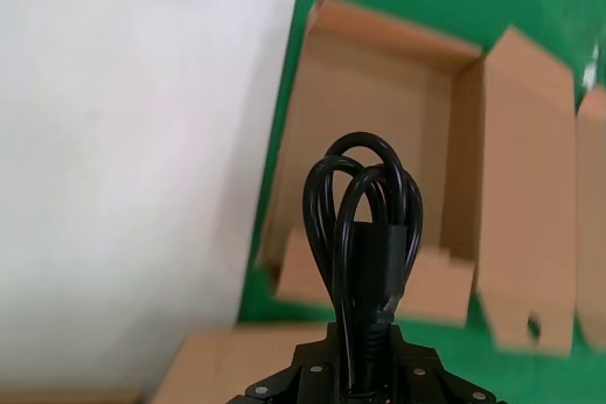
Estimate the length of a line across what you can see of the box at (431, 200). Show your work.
Real size ≈ 27.0 cm
Opposite edges: (412, 315), (458, 40)
Size in the image = √((458 - 412)² + (315 - 40)²) = 279 px
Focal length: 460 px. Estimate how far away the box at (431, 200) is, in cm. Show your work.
Depth = focal length · real size / size in the image = 460 · 27.0 / 279 = 44.5 cm
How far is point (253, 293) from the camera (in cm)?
38.4
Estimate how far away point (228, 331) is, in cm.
34.1
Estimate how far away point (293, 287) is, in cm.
34.6
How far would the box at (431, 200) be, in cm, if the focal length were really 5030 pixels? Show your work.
Depth = focal length · real size / size in the image = 5030 · 27.0 / 279 = 486.8 cm
